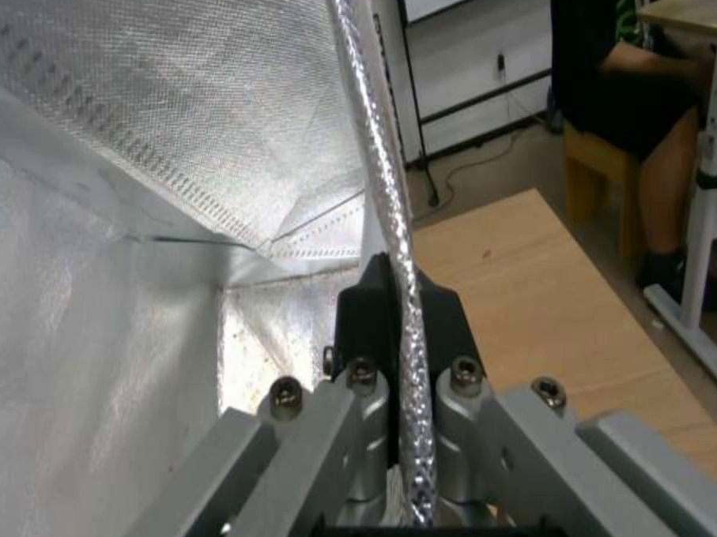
| greater camera distance (the surface at (375, 365), the surface at (711, 215)) | The surface at (711, 215) |
| distance camera to the surface at (495, 65) | 2.66 m |
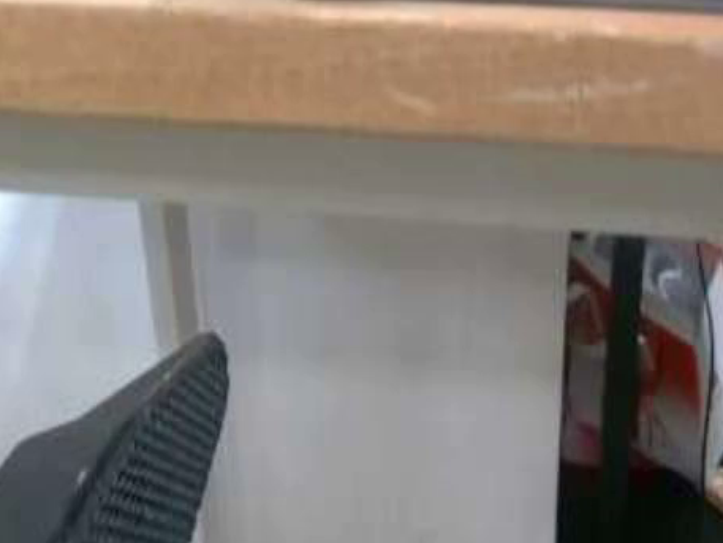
| greater camera distance (the surface at (283, 383), the surface at (578, 57)) | The surface at (283, 383) |
| distance camera to the surface at (233, 21) | 0.19 m |
